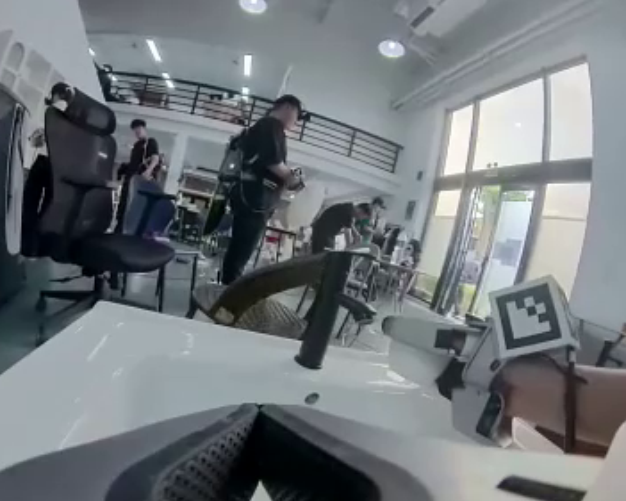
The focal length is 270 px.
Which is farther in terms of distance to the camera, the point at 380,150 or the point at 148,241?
the point at 380,150

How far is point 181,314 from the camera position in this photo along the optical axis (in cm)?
152.5

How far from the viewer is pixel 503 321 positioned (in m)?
0.23

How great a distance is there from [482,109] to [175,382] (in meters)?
6.53

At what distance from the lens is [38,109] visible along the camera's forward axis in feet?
5.27

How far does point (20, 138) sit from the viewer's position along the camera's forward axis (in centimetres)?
77.7

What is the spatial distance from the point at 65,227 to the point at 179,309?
97.8 cm

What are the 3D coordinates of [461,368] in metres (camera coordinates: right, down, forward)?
(0.156, 0.116, 0.255)

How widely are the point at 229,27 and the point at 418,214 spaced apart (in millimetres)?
5694

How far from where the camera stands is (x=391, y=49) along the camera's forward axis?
4802mm

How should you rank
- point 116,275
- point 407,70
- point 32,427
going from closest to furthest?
1. point 32,427
2. point 116,275
3. point 407,70

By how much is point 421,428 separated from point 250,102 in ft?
21.66

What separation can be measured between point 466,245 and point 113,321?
5451 millimetres

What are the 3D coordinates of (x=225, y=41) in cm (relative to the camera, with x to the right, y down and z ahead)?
(-168.5, -465.5, 497.6)

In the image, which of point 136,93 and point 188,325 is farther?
point 136,93

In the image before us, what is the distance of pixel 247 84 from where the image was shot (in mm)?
5547

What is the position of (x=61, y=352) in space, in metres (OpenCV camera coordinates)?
(-0.273, 0.111, 0.203)

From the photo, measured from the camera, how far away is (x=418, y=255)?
546.6 cm

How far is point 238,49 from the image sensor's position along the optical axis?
5.11m

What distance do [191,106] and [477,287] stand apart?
659.0cm

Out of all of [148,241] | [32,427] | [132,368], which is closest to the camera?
[32,427]

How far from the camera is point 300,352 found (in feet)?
1.31

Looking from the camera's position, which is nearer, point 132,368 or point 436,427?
point 132,368
